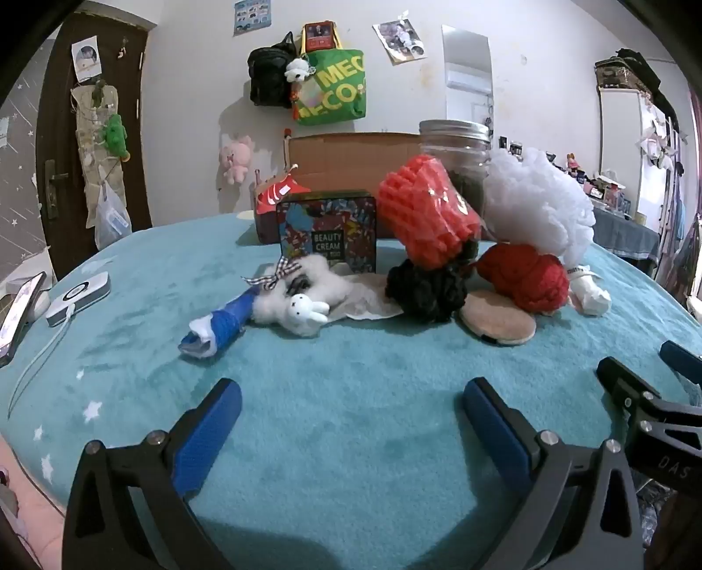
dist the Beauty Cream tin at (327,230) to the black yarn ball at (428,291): 0.083 m
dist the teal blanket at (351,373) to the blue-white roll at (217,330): 0.069 m
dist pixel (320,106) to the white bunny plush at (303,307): 1.162 m
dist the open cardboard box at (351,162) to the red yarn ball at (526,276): 0.431 m
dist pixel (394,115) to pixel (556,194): 1.321 m
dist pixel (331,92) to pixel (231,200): 0.774 m
